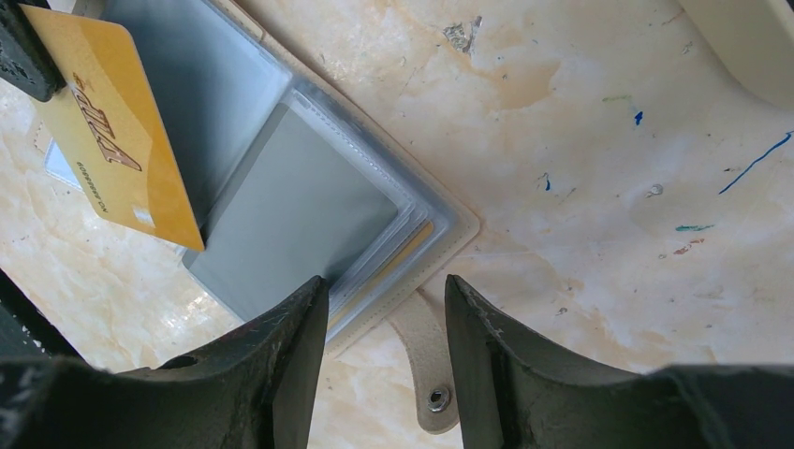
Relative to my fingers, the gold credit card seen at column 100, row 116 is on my left.
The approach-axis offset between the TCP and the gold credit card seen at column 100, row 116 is 1in.
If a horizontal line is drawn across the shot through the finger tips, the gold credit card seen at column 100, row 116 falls above it.
